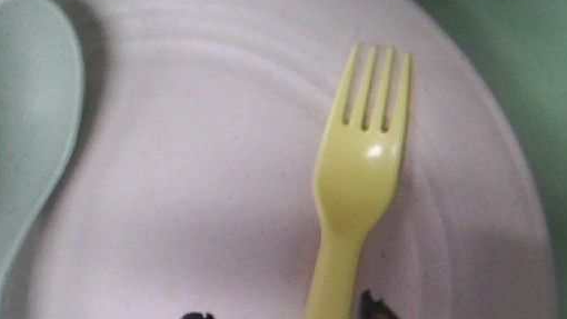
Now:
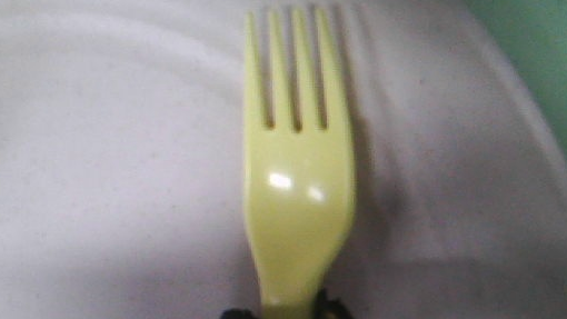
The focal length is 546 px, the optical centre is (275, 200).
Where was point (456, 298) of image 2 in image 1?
[449, 246]
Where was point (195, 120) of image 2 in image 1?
[267, 115]
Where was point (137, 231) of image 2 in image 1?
[220, 192]
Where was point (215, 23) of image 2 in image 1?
[285, 49]
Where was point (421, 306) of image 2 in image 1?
[424, 253]
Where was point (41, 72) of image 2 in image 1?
[163, 78]
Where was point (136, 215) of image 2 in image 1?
[221, 180]
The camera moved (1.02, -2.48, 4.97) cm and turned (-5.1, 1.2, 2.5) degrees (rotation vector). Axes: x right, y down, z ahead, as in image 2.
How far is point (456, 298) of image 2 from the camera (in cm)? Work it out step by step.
In image 1: (449, 246)
Lens distortion: small
Corrected for the turn = (449, 246) rotated by (5.1, -1.2, -2.5) degrees = (437, 190)
Shift in y = 190 - 298 = -108 px
Pixels from centre = 190 - 200 = -10 px
Depth = (focal length · move down - pixels from centre · move ahead) / shift = (546 · (-2.48) - (-10) · 4.97) / (-108) = (-1354.08 - (-49.7)) / (-108) = -1304.38 / (-108) = 12.1 cm
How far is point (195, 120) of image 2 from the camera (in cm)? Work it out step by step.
In image 1: (267, 115)
Lens distortion: small
Corrected for the turn = (267, 115) rotated by (5.1, -1.2, -2.5) degrees = (250, 65)
Shift in x = 250 - 195 = 55 px
Pixels from centre = 250 - 275 = -25 px
Depth = (focal length · move right - pixels from centre · move ahead) / shift = (546 · 1.02 - (-25) · 4.97) / 55 = (556.92 - (-124.25)) / 55 = 681.17 / 55 = 12.4 cm
